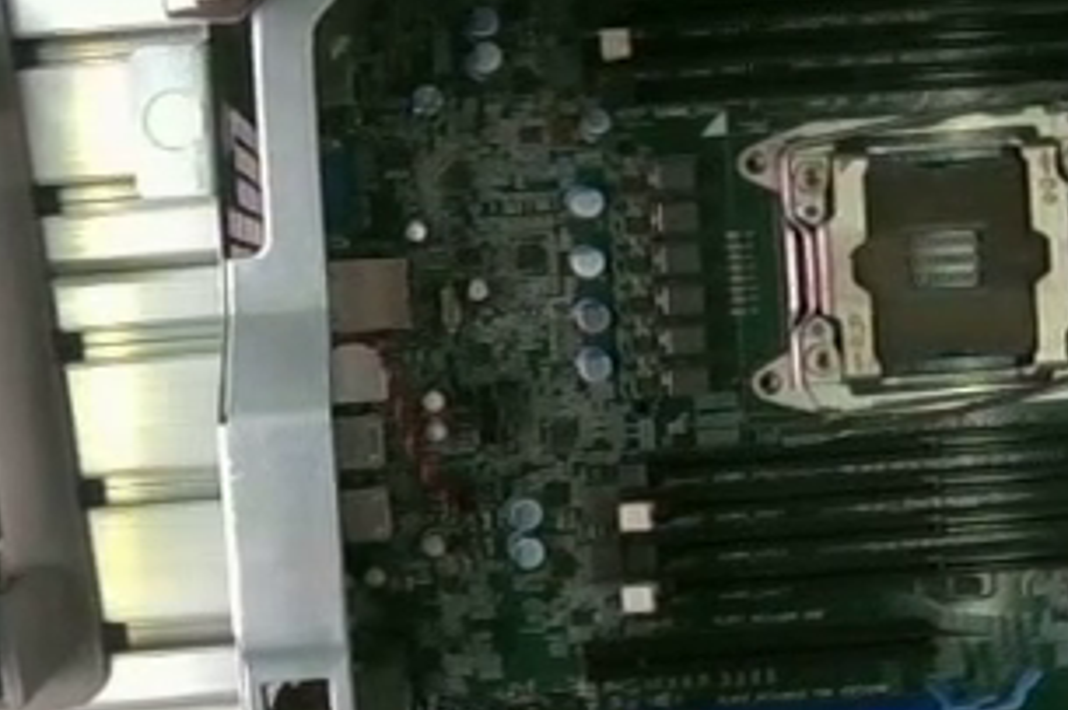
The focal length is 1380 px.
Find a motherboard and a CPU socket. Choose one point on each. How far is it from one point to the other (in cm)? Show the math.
Motherboard: pixel (912, 348), depth ~ 35.0 cm
CPU socket: pixel (943, 236), depth ~ 35.0 cm
Gap across the image ~ 3.0 cm
Depth gap = 35.0 - 35.0 = 0.0 cm
Straight-line distance = sqrt(gap across the image**2 + depth gap**2) = sqrt(3.0**2 + 0.0**2) = 3.0 cm
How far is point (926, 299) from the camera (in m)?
0.350
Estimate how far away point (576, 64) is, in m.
0.349
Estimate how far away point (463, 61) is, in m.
0.350
